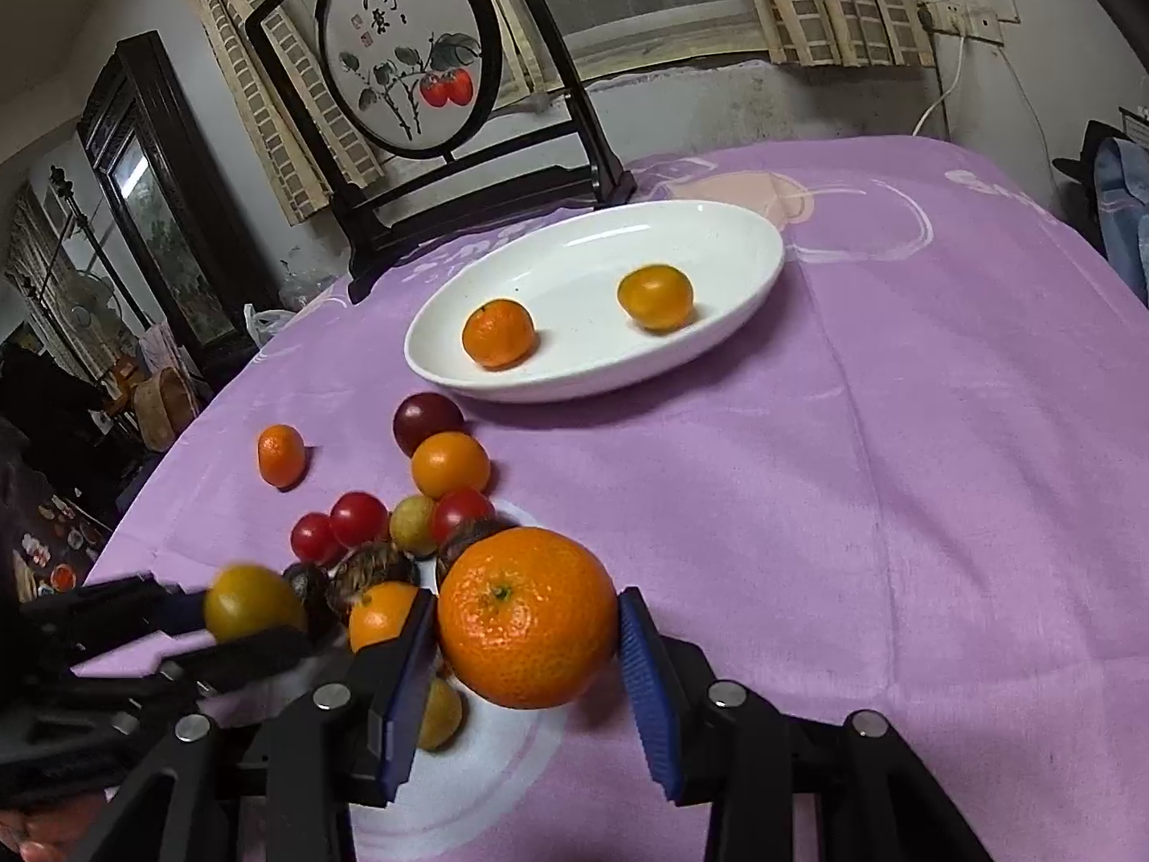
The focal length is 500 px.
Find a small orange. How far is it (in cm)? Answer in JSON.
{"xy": [500, 334], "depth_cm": 27.7}
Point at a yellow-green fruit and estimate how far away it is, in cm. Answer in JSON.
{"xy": [250, 598], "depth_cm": 15.0}
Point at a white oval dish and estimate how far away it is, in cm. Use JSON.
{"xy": [567, 268], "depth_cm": 37.3}
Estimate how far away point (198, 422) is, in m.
0.483
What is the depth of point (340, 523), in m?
0.228
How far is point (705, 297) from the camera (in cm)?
27.4
